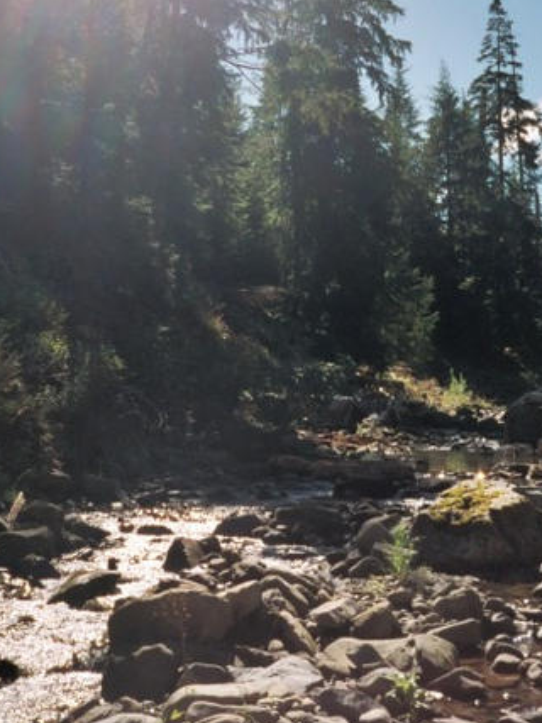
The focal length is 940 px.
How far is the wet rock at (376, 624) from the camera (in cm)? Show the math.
Edge pixels: (352, 625), (400, 625)
Actual span ≈ 35.2 cm
Span in pixels = 400 − 352 = 48 px
Depth = focal length × actual span / span in pixels = 940 × 35.2 / 48 = 689.3 cm
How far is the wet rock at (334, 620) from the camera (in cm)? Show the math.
Edge pixels: (308, 615), (356, 615)
Actual span ≈ 35.8 cm
Span in pixels = 356 − 308 = 48 px
Depth = focal length × actual span / span in pixels = 940 × 35.8 / 48 = 701.1 cm
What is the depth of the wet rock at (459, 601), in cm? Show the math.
Edge pixels: (434, 603), (484, 603)
Actual span ≈ 38.9 cm
Span in pixels = 484 − 434 = 50 px
Depth = focal length × actual span / span in pixels = 940 × 38.9 / 50 = 731.3 cm
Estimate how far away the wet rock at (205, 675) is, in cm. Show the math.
Edge pixels: (179, 676), (232, 673)
Actual span ≈ 33.1 cm
Span in pixels = √((232 − 179)² + (676 − 673)²) = 53 px
Depth = focal length × actual span / span in pixels = 940 × 33.1 / 53 = 587.1 cm
